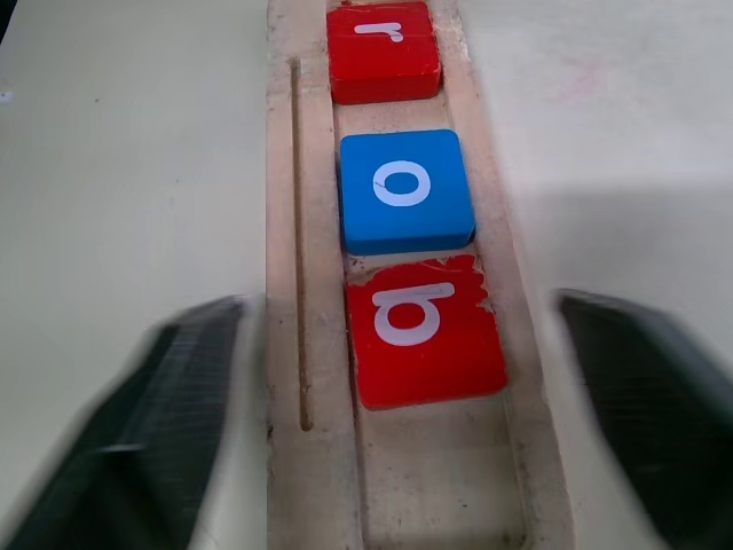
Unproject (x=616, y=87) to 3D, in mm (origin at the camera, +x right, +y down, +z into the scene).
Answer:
(75, -55, 132)

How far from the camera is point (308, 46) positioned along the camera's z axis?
139mm

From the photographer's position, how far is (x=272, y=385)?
0.100 m

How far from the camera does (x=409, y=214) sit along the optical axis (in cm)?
10.8

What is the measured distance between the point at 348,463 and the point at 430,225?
0.056m

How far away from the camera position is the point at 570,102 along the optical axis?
130 millimetres

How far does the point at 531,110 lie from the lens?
130 millimetres

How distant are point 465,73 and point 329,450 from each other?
0.109 meters

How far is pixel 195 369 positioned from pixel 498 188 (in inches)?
3.35

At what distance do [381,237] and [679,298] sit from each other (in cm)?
7.1

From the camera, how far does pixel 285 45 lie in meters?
0.140

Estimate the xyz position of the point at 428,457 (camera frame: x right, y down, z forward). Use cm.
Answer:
(1.4, 3.8, 9.4)

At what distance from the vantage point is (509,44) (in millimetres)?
140

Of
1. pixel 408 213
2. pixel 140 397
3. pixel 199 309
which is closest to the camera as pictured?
pixel 140 397

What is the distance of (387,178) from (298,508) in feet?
0.251

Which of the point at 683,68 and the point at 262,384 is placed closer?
the point at 262,384

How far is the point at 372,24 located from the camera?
13.2cm

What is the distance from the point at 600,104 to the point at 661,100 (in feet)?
0.058

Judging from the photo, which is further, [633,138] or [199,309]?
[633,138]

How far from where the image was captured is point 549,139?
12.6cm

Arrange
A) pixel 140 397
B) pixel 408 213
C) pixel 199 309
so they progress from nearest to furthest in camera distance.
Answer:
pixel 140 397 → pixel 199 309 → pixel 408 213

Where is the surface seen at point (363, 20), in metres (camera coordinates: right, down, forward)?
(0.001, -0.075, 0.133)
